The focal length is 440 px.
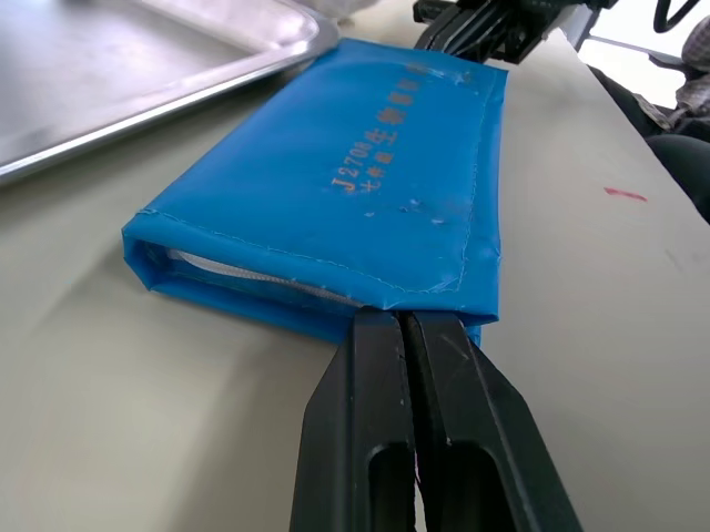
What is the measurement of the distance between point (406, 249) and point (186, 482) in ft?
0.21

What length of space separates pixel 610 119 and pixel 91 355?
304mm

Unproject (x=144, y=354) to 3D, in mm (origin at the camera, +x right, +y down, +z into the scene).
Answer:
(-49, 20, 101)

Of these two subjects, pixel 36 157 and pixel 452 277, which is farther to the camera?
pixel 36 157

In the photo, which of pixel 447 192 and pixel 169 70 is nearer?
pixel 447 192

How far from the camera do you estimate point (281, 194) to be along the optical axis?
10.8 centimetres

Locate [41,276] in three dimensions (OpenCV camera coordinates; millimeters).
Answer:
(-81, 2, 112)

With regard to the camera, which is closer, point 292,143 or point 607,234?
point 292,143

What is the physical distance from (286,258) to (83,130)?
8.5 centimetres

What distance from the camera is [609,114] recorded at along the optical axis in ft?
0.91

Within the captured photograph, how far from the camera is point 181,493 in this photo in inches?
3.23

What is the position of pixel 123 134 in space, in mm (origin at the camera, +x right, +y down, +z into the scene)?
(-72, -42, 136)

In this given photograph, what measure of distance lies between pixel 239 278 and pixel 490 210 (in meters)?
0.07

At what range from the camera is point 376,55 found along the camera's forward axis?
0.638 feet

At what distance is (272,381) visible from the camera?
101mm

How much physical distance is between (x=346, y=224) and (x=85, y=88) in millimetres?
152

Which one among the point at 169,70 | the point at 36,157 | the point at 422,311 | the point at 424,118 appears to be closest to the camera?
the point at 422,311

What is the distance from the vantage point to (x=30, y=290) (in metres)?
0.11

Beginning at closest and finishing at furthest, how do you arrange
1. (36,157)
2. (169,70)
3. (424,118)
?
1. (36,157)
2. (424,118)
3. (169,70)

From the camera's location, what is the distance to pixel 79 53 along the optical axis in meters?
0.20

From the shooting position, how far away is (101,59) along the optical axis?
0.20 meters

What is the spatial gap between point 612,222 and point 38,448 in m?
0.21

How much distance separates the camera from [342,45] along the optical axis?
0.21 metres
